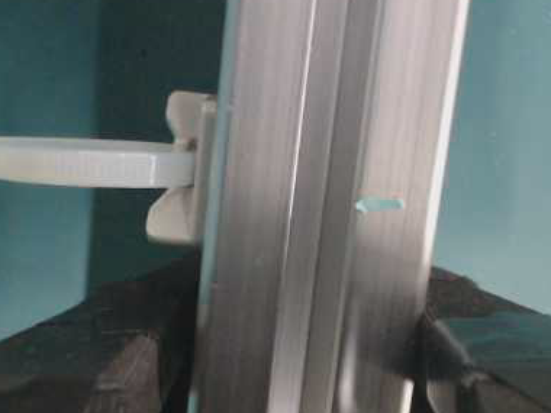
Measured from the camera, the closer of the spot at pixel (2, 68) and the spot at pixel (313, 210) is the spot at pixel (313, 210).
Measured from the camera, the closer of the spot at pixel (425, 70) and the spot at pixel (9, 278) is the spot at pixel (425, 70).
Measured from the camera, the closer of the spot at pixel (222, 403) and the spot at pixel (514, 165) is the spot at pixel (222, 403).
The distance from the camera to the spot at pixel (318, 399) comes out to 4.6 inches.
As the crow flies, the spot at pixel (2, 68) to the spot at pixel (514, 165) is 4.0 inches.
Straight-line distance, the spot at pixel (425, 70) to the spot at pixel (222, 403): 1.9 inches.
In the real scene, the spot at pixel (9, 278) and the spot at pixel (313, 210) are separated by 3.5 inches, point to point.
